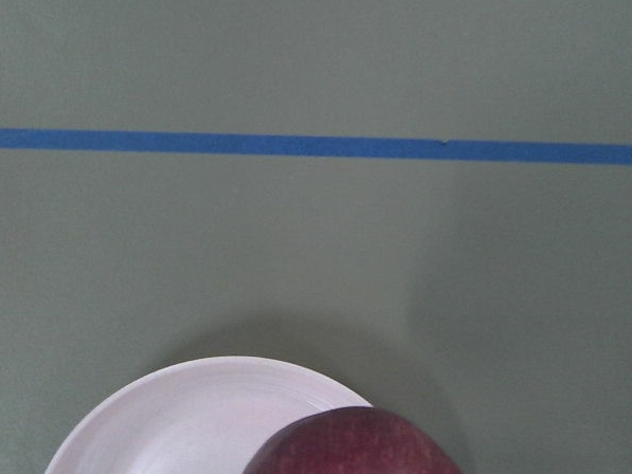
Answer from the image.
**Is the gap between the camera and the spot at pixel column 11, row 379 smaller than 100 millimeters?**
No.

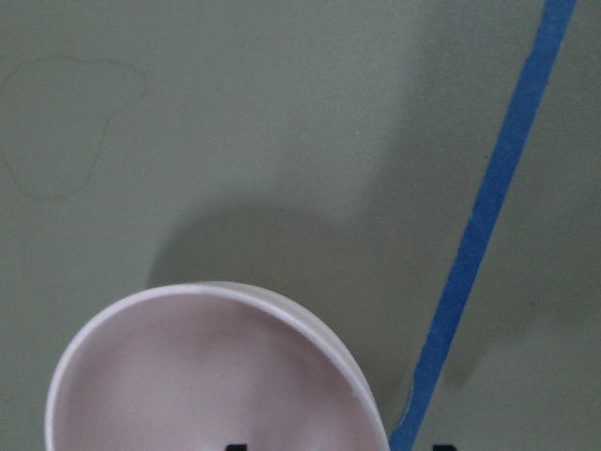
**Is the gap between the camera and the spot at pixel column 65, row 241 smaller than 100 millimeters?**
No.

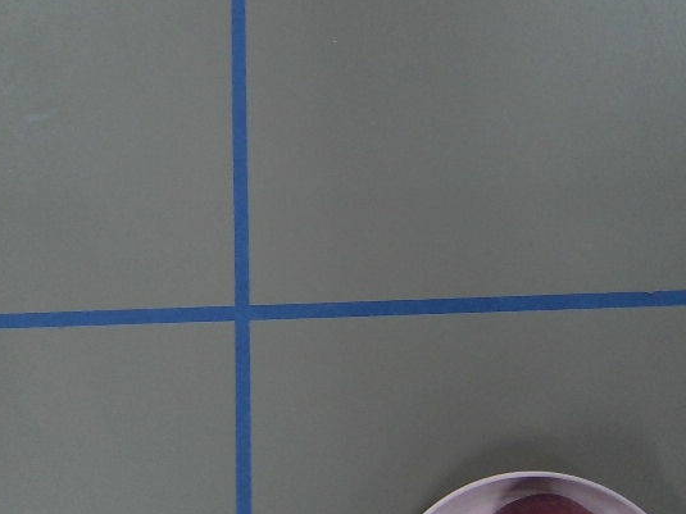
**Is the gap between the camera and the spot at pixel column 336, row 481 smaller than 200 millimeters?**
No.

